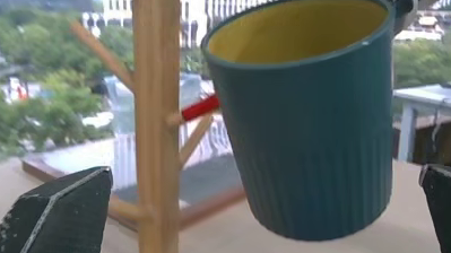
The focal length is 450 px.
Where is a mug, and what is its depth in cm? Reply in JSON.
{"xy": [301, 70], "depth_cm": 17.3}
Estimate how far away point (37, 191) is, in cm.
7.7
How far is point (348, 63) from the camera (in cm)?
17.4
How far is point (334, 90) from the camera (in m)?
0.179
